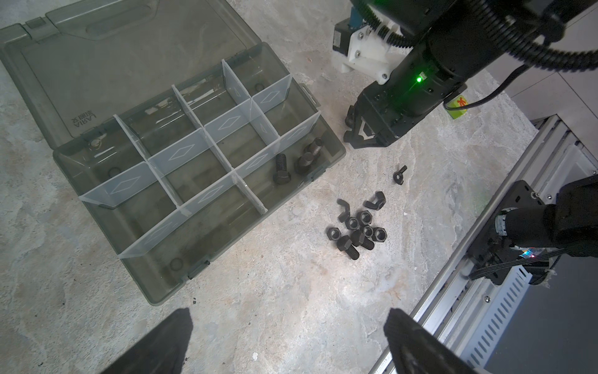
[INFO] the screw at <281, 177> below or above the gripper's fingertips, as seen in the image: Above.
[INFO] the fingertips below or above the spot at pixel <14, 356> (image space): Above.
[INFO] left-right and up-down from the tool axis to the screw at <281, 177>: Left 1.3 centimetres and down 2.4 centimetres.
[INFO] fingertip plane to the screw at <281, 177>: 21.7 centimetres.
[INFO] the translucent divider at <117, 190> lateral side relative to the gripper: Left.
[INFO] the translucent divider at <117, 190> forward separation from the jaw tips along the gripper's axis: 15.9 centimetres.
